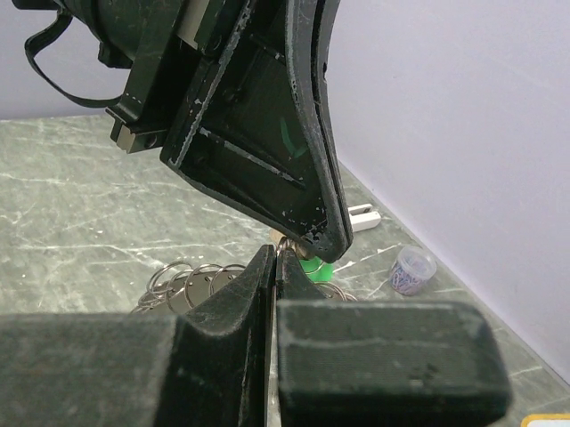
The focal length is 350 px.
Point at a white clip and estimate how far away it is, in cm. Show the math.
Position in the image: (365, 218)
Endpoints: (362, 204), (368, 228)
Apparent span = sqrt((368 - 362)^2 + (228 - 204)^2) = 25 px
Actual span: about 4.6 cm
Distance = focal length * actual span / apparent span = 350 * 4.6 / 25 = 64.4 cm
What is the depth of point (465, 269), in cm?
62.1
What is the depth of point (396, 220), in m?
0.691
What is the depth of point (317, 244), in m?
0.156
